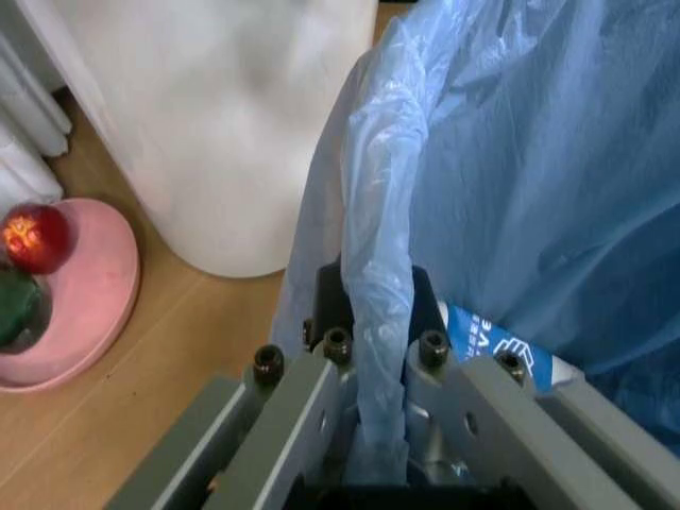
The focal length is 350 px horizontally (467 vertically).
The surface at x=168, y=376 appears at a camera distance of 446 millimetres.
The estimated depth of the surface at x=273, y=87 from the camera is 292 millimetres.
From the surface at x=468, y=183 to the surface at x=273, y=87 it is 176 millimetres.
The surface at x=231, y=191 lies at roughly 365 millimetres from the camera.
